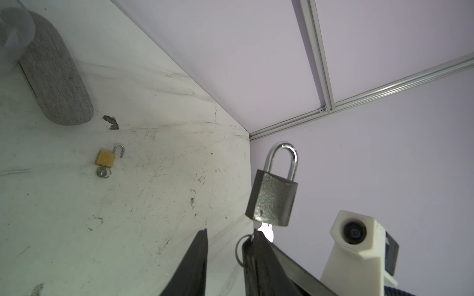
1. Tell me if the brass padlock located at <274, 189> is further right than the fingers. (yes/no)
yes
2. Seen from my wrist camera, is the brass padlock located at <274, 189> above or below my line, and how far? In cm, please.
up 2.0 centimetres
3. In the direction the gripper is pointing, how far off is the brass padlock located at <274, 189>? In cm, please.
roughly 1.8 centimetres
